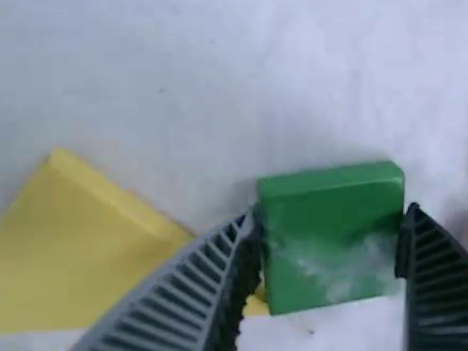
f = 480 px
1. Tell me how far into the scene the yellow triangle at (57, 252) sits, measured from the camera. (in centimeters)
The yellow triangle at (57, 252) sits about 12.1 cm away.
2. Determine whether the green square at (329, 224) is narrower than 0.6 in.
No
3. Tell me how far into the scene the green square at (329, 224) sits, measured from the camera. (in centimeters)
Close to 11.4 cm.
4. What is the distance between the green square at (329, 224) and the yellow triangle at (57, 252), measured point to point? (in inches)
2.7 in or so.
